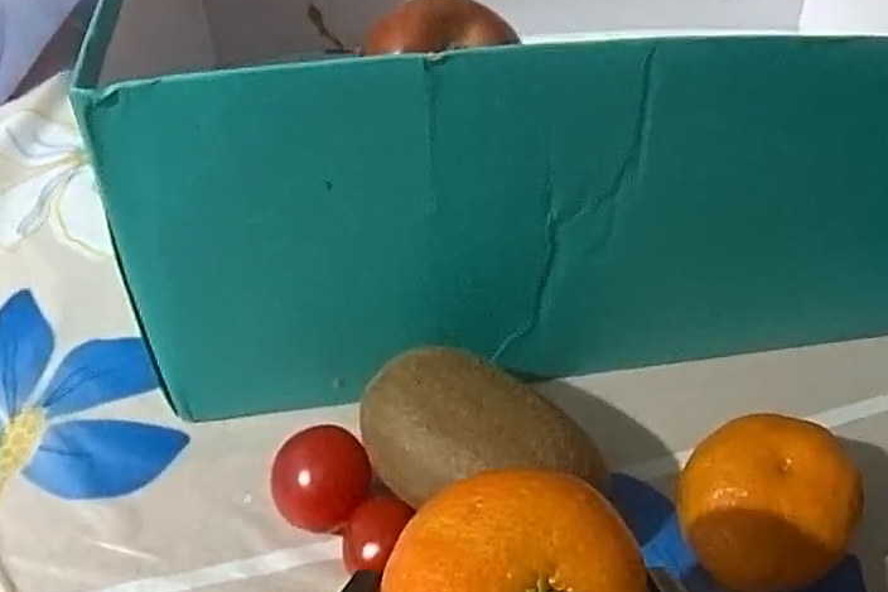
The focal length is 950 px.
If the robot must leave behind whichever item appears nearer the top of the photo, which of the small glossy cherry tomato at 318,466 or the apple does it take?
The small glossy cherry tomato.
Which would be less likely to stick out past the edges of a small coaster if placed on it, the box at 795,101 or the small glossy cherry tomato at 318,466?
The small glossy cherry tomato.
If both sat the same distance from one lamp, which of the small glossy cherry tomato at 318,466 or the box at 795,101 would cast the smaller shadow?
The small glossy cherry tomato.
Suppose the gripper picks items starting from the bottom of the frame and working up. Which of the apple or the small glossy cherry tomato at 318,466 does it pick second?
The apple.
